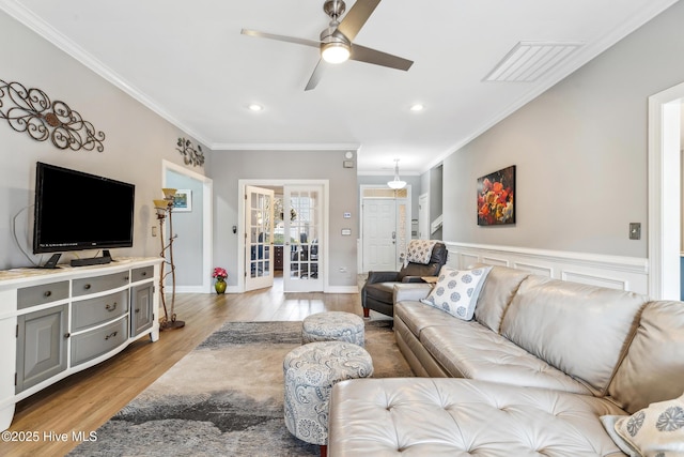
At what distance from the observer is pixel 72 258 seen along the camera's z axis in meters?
2.44

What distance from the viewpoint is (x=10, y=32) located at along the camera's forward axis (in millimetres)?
2008

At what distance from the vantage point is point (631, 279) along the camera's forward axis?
82.5 inches

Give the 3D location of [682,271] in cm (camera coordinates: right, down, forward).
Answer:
(330, 41, 284)

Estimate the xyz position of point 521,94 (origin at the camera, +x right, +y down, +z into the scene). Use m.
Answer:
(1.98, -1.48, 3.23)

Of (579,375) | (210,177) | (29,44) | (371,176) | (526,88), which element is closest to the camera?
(579,375)

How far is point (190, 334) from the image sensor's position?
3.20 meters

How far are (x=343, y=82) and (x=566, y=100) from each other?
6.89 feet

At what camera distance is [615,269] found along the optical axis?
220 cm

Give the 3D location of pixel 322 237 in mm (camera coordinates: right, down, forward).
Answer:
(-358, 155, 5297)

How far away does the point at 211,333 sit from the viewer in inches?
127

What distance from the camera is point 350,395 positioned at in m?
1.20

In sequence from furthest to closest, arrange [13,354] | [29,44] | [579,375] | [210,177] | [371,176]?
[371,176] > [210,177] > [29,44] > [13,354] > [579,375]

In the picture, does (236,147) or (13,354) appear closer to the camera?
(13,354)

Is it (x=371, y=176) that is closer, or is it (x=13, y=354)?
(x=13, y=354)

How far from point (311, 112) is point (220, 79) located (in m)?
1.17

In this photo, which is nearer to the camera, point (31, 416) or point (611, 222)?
point (31, 416)

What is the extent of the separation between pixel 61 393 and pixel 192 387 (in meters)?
0.89

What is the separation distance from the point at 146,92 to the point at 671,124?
459cm

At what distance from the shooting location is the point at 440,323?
2127 millimetres

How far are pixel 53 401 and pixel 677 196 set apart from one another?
4321 millimetres

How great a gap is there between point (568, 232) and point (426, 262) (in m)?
1.57

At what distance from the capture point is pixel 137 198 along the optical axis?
128 inches
